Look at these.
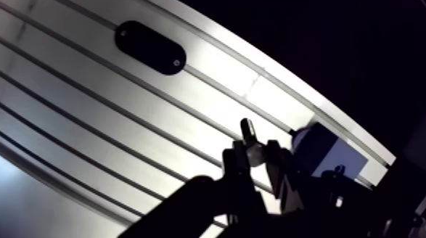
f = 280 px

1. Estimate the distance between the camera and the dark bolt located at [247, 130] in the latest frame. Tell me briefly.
Estimated at 199 mm.
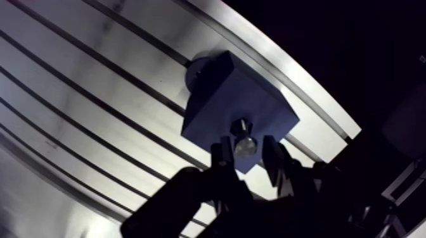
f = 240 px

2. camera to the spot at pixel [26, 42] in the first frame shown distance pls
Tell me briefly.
Roughly 336 mm.
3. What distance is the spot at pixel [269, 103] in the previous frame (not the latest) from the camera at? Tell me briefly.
Estimated at 398 mm.
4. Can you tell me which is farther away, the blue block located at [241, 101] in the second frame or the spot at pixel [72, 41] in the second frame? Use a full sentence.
It would be the spot at pixel [72, 41] in the second frame.
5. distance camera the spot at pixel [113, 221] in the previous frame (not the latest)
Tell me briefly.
427 mm or so.
